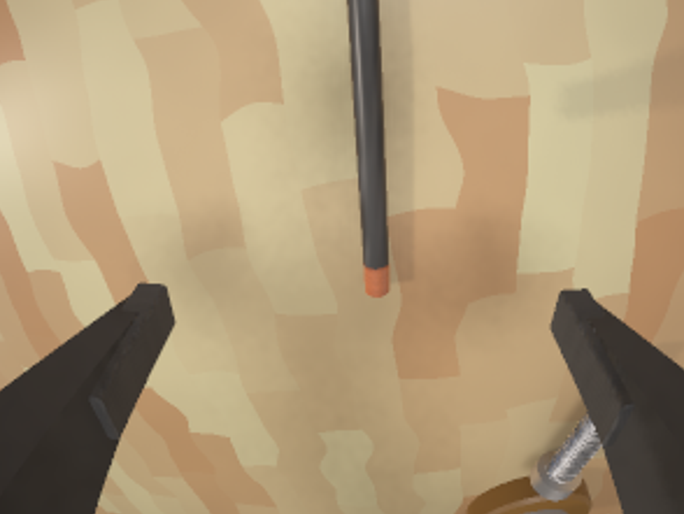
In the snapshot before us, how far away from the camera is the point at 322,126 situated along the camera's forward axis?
15.8 centimetres

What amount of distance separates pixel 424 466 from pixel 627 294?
158mm

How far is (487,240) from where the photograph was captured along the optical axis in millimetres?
178

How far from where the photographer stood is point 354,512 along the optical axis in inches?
12.27

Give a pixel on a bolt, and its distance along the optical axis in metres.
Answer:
(566, 461), 0.231 metres

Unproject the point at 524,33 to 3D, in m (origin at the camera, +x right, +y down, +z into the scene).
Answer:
(0.060, -0.072, 0.134)

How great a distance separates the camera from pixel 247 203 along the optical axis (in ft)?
0.580

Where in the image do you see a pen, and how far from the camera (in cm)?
[368,98], 14.1 cm

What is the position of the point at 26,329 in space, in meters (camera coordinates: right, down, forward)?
(-0.185, 0.048, 0.236)

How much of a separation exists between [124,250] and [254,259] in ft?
0.200

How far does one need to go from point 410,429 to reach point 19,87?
252mm

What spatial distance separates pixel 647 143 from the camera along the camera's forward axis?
0.150 meters

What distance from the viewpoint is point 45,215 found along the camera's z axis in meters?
0.189

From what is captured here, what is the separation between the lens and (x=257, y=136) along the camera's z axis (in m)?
0.161

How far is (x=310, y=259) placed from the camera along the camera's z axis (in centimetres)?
18.9
